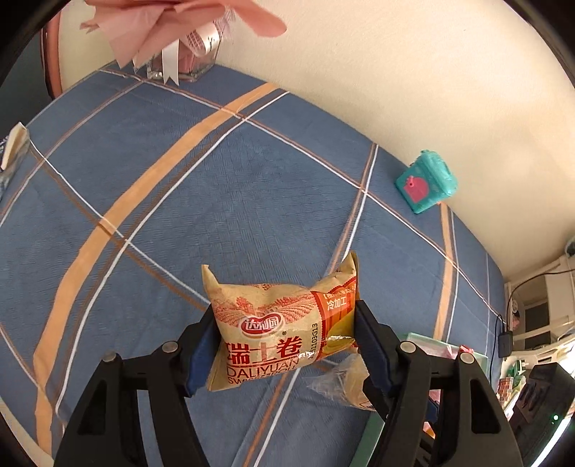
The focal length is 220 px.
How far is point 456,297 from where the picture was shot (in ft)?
0.967

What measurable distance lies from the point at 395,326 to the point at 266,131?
1.000 ft

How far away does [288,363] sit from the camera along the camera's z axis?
0.094 m

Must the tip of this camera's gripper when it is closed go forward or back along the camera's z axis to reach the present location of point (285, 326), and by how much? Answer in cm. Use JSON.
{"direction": "back", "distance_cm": 4.2}

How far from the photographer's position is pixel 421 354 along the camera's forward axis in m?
0.069

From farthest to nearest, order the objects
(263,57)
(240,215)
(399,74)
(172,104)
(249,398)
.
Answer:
(263,57), (399,74), (172,104), (240,215), (249,398)

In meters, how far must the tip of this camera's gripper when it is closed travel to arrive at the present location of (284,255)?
0.092

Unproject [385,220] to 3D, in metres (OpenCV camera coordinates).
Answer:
(0.139, -0.037, 0.288)

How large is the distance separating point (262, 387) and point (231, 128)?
11.92 inches

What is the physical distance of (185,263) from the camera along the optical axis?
18.4 centimetres

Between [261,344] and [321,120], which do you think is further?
[321,120]

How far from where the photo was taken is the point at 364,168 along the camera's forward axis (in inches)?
12.46

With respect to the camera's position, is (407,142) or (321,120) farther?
(407,142)

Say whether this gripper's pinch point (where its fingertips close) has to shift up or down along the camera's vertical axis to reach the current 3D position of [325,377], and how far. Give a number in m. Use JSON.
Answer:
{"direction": "down", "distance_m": 0.089}

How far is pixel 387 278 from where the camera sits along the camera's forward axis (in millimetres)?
253

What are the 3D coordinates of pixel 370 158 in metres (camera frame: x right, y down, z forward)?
(0.142, -0.149, 0.335)

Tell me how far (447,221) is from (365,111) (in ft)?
0.913

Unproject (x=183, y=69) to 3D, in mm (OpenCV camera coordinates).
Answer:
(-180, -308, 259)

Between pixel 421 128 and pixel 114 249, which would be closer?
pixel 114 249

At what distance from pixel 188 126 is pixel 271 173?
134mm

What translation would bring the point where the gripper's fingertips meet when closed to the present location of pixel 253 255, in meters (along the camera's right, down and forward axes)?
(-0.031, -0.026, 0.078)

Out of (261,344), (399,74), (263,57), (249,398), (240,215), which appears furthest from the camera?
(263,57)

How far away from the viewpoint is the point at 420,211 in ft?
1.062

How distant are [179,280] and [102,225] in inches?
4.06

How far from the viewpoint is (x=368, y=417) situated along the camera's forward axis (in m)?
0.181

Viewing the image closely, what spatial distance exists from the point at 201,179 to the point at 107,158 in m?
0.132

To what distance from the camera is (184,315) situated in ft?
0.549
